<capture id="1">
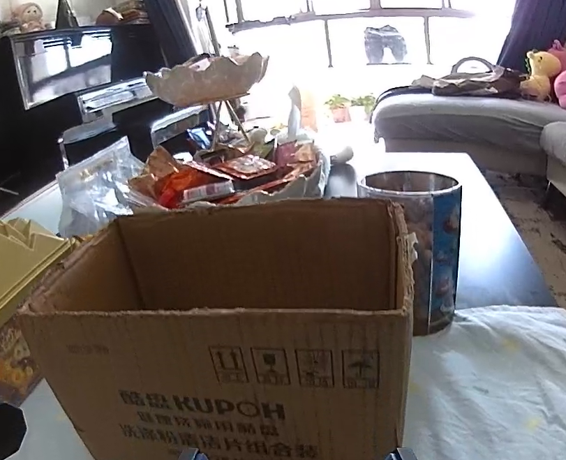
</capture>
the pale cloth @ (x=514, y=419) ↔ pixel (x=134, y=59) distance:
2.80 meters.
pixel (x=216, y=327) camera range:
0.19 meters.
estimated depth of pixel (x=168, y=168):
0.63 meters.
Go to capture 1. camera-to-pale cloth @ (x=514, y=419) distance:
0.27 meters.
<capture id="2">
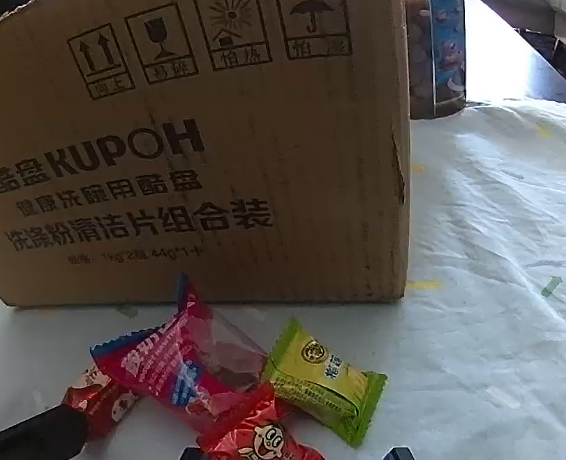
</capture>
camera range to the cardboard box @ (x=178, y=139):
0.14 meters.
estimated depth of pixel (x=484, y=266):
0.18 meters.
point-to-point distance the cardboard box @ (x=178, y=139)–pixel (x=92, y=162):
0.04 meters.
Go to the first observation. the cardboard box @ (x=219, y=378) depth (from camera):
0.20 meters.
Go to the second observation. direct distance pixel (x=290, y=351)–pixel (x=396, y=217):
0.06 meters.
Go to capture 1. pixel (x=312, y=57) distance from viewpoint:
3.96 meters.
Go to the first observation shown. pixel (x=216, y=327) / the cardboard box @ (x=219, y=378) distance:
0.03 meters.
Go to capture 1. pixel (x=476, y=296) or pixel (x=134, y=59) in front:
Pixel (x=476, y=296).
